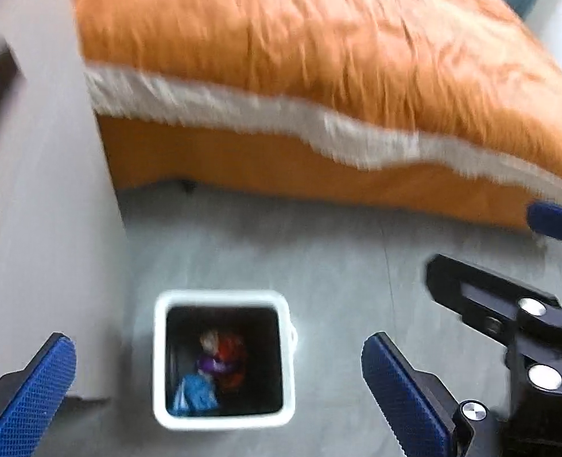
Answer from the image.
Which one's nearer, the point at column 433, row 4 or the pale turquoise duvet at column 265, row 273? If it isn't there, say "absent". absent
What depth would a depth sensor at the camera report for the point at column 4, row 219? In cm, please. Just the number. 17.8
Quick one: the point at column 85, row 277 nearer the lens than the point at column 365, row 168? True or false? True.
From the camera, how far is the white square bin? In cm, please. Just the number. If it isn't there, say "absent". 51.4
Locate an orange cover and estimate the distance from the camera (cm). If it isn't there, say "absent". column 299, row 47, 53.3 centimeters
